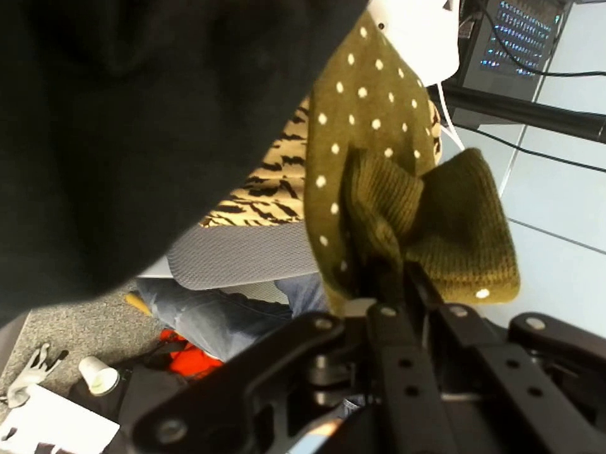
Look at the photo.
Locate the sock with one point. Not visible? Then just say "unknown". -> (374, 113)
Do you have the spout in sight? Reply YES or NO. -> NO
